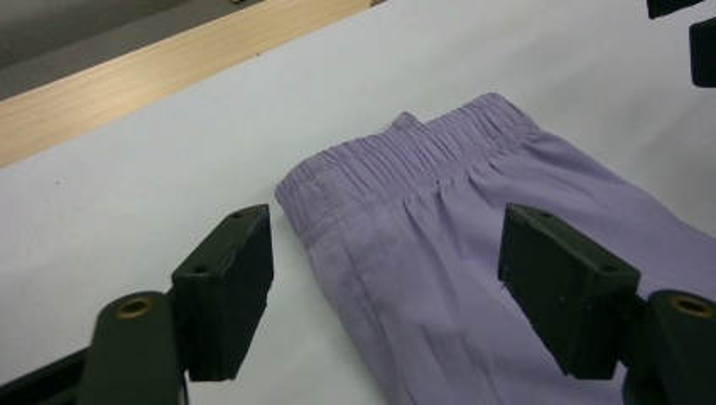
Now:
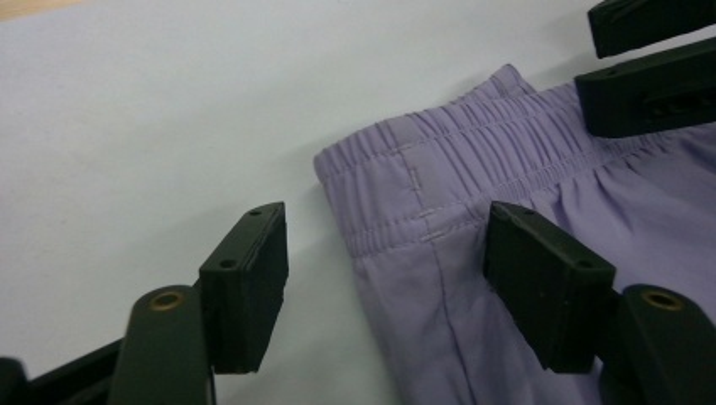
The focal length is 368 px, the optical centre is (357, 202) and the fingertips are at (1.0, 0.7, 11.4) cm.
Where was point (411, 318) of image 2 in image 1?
[336, 279]
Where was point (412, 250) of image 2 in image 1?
[329, 236]
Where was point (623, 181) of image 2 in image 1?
[487, 176]
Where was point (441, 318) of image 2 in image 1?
[353, 275]
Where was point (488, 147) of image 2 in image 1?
[379, 163]
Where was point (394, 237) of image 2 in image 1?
[319, 230]
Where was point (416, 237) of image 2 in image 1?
[330, 227]
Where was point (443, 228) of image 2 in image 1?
[345, 219]
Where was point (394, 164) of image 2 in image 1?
[312, 185]
